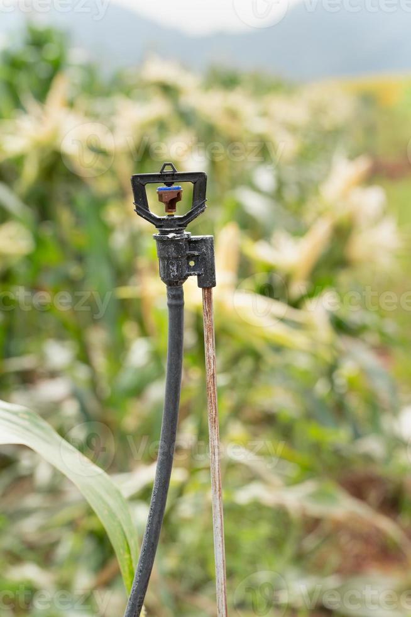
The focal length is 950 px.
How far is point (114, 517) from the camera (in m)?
0.467
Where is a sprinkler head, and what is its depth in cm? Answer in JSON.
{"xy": [169, 197], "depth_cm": 42.3}
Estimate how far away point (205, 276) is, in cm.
43.4
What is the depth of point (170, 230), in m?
0.425
